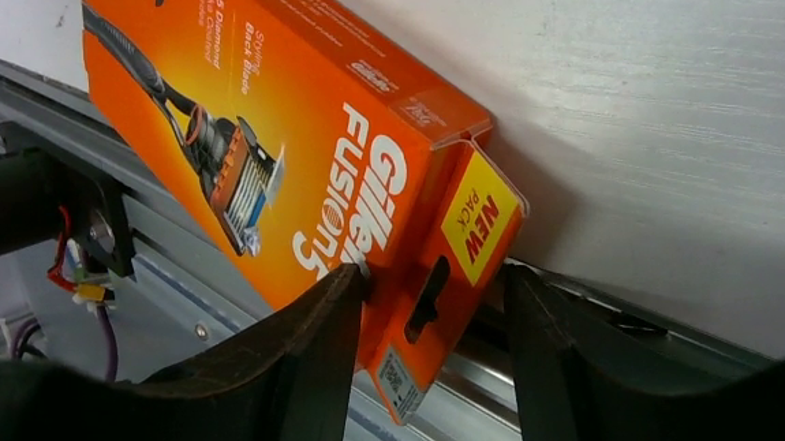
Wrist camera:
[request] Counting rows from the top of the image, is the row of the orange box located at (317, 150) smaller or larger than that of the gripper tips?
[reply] smaller
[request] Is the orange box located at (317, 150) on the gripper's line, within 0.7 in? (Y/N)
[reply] N
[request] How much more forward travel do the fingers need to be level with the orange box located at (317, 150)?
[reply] ~1.8 cm
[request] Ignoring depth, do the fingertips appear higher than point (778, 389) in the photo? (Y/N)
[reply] Y
